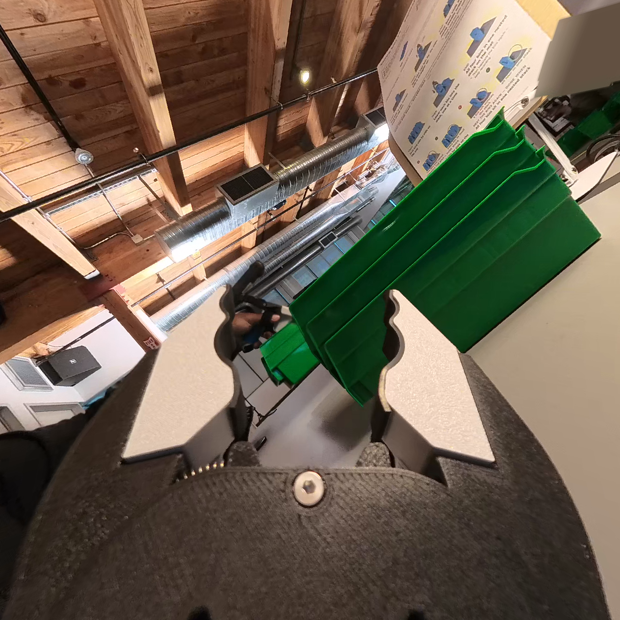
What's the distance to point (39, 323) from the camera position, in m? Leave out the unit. 2.74
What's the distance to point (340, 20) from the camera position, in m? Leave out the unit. 2.96
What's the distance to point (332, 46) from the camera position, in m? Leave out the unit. 3.20
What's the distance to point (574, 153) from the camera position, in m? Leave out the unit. 1.39
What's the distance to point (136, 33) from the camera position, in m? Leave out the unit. 1.62
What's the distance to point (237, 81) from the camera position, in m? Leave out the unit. 2.76
